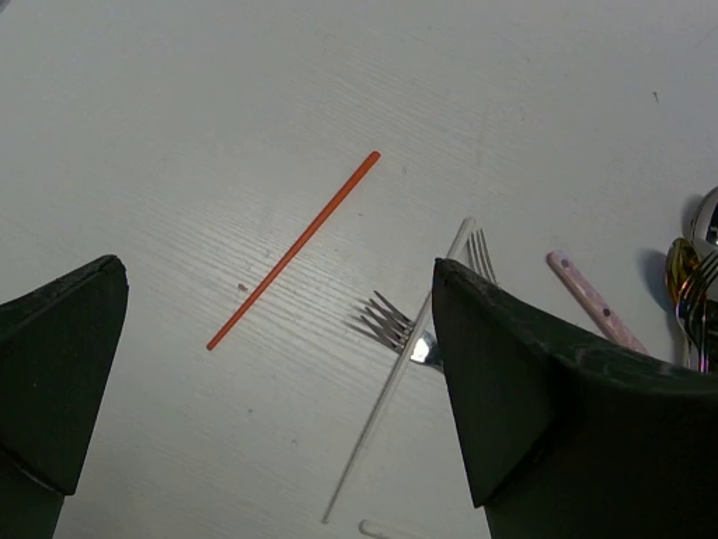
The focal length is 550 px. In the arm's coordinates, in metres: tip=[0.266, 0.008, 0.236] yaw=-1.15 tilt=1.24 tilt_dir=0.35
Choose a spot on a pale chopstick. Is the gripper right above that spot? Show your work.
Pale chopstick: at (390, 382)
Going straight down, the gripper lands at: (214, 348)
Gap right in the picture: about 0.119 m
Gap up in the picture: about -0.019 m
Picture right, in the arm's axes = (cos(yaw), sin(yaw)) = (cos(-1.15), sin(-1.15)) = (0.408, -0.913)
Picture up, in the arm's axes = (-sin(yaw), cos(yaw)) = (0.913, 0.408)
Move = gap right * picture right + gap up * picture up = 0.119 * (0.408, -0.913) + (-0.019) * (0.913, 0.408) = (0.031, -0.116) m
Goal = tip + move = (0.266, 0.008) + (0.031, -0.116) = (0.297, -0.108) m
Length of the move = sqrt(0.031^2 + (-0.116)^2) = 0.120 m
Lined up (within 0.02 m)? 0.120 >= 0.02, so no
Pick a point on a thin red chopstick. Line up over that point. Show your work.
Thin red chopstick: at (293, 249)
Going straight down, the gripper lands at: (214, 348)
Gap right in the picture: about 0.051 m
Gap up in the picture: about 0.069 m
Picture right, in the arm's axes = (cos(yaw), sin(yaw)) = (cos(-1.15), sin(-1.15)) = (0.408, -0.913)
Picture up, in the arm's axes = (-sin(yaw), cos(yaw)) = (0.913, 0.408)
Move = gap right * picture right + gap up * picture up = 0.051 * (0.408, -0.913) + 0.069 * (0.913, 0.408) = (0.084, -0.018) m
Goal = tip + move = (0.266, 0.008) + (0.084, -0.018) = (0.350, -0.010) m
Length of the move = sqrt(0.084^2 + (-0.018)^2) = 0.086 m
Lined up already (within 0.02 m)? 0.086 >= 0.02, so no
